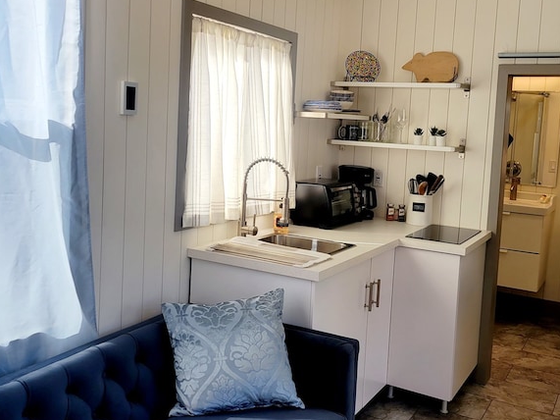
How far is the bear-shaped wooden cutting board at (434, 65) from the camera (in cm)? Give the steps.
Edge pixels: (402, 66), (459, 67)
Real size: about 33.7 cm
Size in the image = sqrt((459 - 402)^2 + (67 - 66)^2) = 57 px
Focal length: about 650 px
Distance from the camera = focal length * real size / size in the image = 650 * 33.7 / 57 = 384.3 cm
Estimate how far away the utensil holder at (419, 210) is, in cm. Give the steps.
Edge pixels: (419, 195), (419, 226)
Real size: about 18.6 cm
Size in the image = 226 - 195 = 31 px
Distance from the camera = focal length * real size / size in the image = 650 * 18.6 / 31 = 390.0 cm
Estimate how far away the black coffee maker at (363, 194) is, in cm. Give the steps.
Edge pixels: (356, 165), (361, 220)
Real size: about 34.3 cm
Size in the image = sqrt((361 - 356)^2 + (220 - 165)^2) = 55 px
Distance from the camera = focal length * real size / size in the image = 650 * 34.3 / 55 = 405.4 cm
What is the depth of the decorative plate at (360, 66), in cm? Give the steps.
Edge pixels: (344, 66), (380, 66)
Real size: about 22.1 cm
Size in the image = 380 - 344 = 36 px
Distance from the camera = focal length * real size / size in the image = 650 * 22.1 / 36 = 399.0 cm
